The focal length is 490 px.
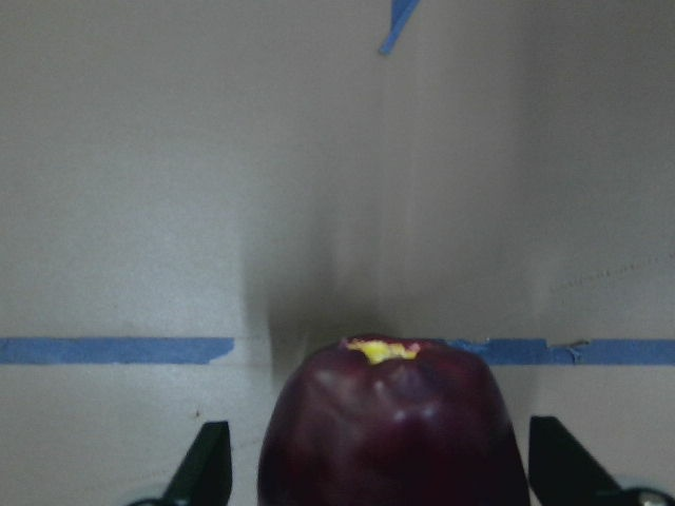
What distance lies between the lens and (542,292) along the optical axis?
169 mm

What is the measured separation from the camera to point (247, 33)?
15.2cm

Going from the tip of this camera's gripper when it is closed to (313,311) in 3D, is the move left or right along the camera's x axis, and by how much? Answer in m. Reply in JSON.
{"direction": "left", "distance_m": 0.021}

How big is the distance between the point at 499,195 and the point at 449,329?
0.049 meters

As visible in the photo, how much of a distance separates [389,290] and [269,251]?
0.141ft

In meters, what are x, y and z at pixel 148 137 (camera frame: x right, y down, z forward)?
(-0.062, -0.037, 0.158)

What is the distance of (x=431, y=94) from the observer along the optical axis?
0.156 metres

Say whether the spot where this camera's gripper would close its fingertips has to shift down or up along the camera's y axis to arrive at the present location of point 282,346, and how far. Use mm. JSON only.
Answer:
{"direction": "up", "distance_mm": 25}

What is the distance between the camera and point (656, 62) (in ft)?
0.509

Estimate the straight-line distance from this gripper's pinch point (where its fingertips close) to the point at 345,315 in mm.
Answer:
38

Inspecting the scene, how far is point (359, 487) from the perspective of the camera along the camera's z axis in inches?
5.36

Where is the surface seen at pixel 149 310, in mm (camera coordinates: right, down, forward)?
(-65, 20, 169)

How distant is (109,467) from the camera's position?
18.0 centimetres

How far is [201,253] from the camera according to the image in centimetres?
16.5

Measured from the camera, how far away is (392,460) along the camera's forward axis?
13.7 cm

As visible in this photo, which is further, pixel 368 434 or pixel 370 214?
pixel 370 214

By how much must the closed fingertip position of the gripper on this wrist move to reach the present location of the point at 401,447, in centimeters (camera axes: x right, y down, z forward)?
(0.5, -0.3, -2.3)

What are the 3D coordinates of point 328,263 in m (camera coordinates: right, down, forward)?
(-0.004, 0.003, 0.166)

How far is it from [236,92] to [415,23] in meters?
0.060

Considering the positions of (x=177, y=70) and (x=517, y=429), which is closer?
(x=177, y=70)

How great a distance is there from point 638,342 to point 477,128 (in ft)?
0.313

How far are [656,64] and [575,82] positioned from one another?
26 mm

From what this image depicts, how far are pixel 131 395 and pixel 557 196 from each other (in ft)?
0.534

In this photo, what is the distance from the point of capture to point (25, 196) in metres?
0.161
